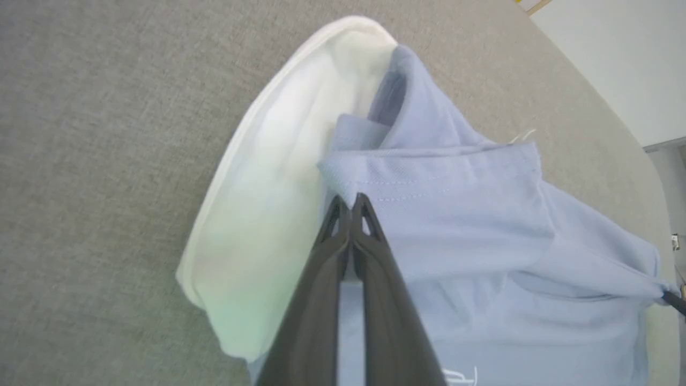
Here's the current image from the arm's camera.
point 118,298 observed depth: 0.108 m.
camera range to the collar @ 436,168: 0.139 m.
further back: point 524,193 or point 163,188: Point 524,193.
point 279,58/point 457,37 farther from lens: Point 457,37.
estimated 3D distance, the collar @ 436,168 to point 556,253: 0.143 m.
